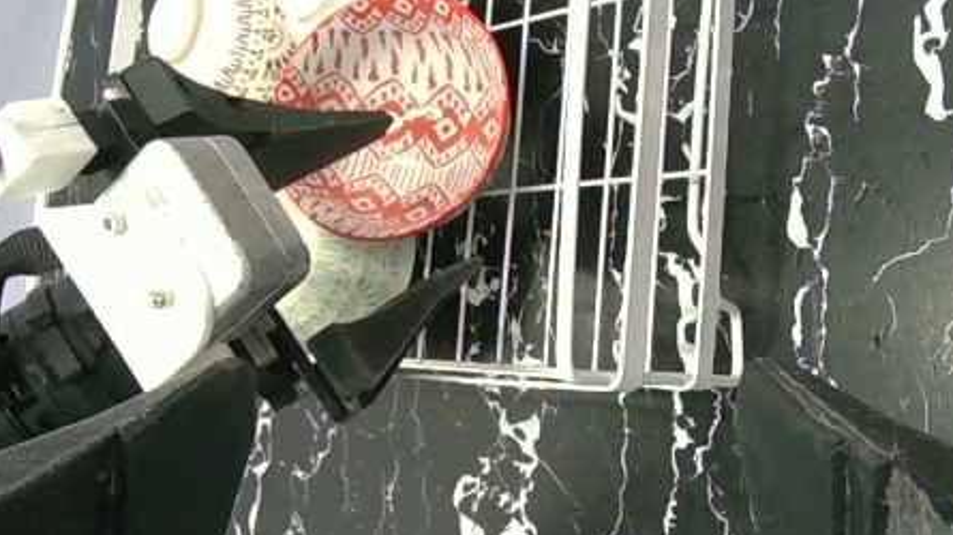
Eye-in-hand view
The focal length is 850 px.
Q1. do i go right to grab the red bowl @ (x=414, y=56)? (yes/no)
A1. no

Q2. What is the depth gap between the gripper fingertips and the red bowl, along the approach direction only in inches?
A2. 10.7 inches

